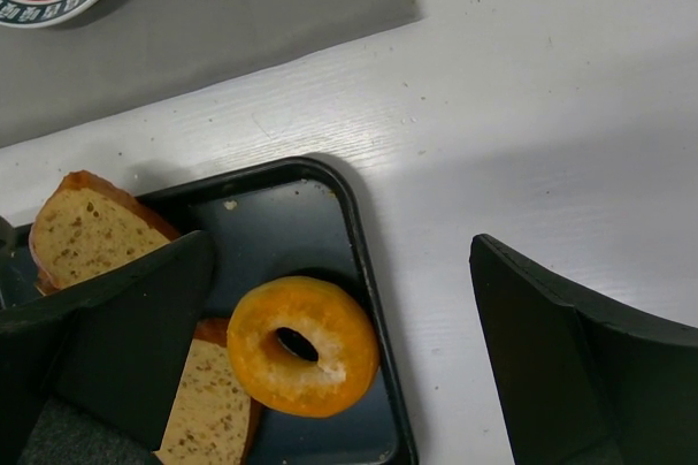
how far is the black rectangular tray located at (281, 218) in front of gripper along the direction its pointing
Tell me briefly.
10.1 cm or so.
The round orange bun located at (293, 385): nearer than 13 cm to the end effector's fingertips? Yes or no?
no
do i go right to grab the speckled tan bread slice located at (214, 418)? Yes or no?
no
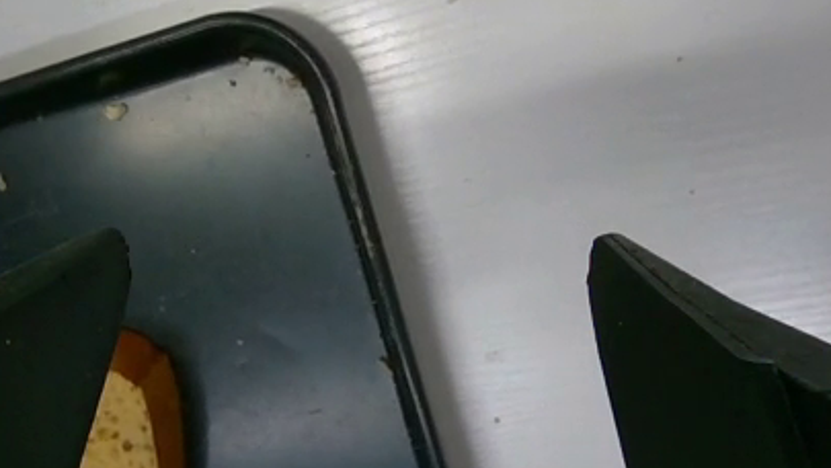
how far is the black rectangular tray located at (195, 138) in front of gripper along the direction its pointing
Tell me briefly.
11.9 cm or so.
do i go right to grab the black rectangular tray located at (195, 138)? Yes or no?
no
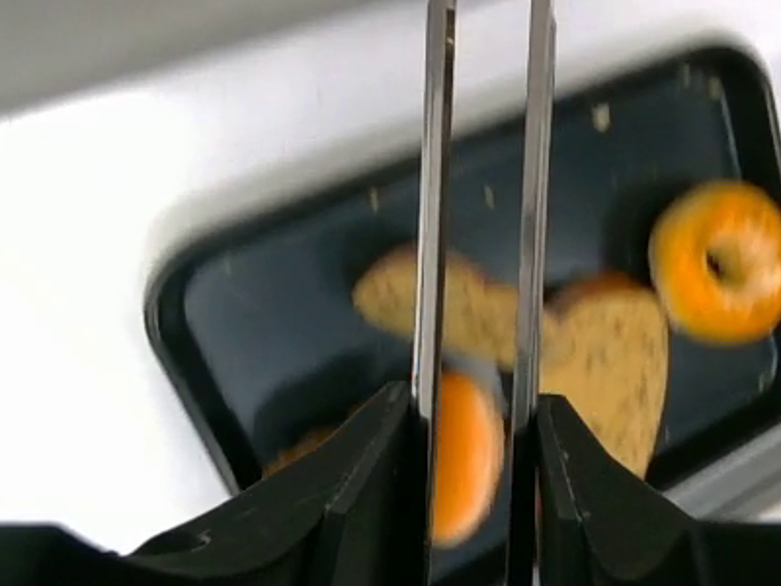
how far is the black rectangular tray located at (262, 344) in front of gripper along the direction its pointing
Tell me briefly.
13.6 cm or so.
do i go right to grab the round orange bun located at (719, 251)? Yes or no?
yes
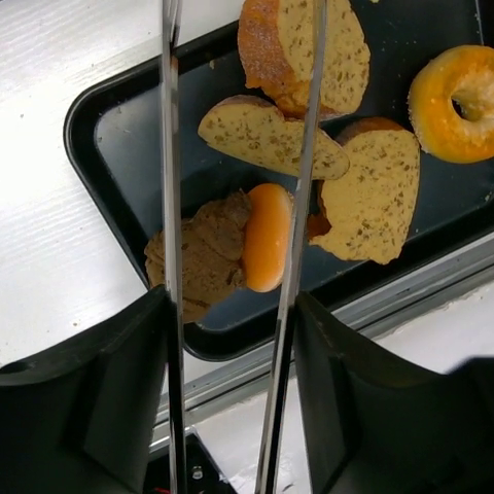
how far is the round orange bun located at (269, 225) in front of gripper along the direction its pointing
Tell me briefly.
11.7 cm or so.
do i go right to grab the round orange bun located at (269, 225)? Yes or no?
yes
